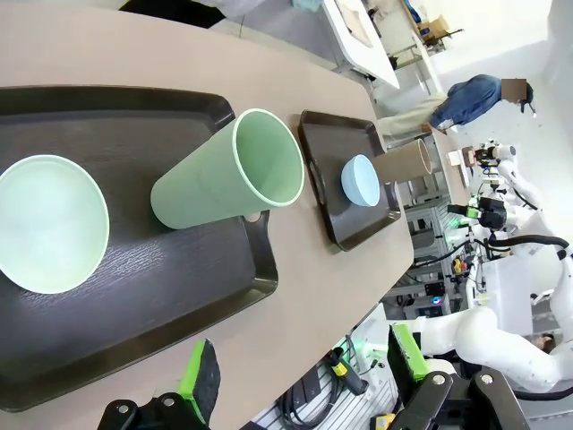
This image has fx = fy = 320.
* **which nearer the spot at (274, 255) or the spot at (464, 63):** the spot at (274, 255)
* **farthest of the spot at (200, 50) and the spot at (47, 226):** the spot at (200, 50)
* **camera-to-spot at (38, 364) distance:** 212 mm
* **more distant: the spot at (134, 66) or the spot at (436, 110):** the spot at (436, 110)
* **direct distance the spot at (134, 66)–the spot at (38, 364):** 363 mm
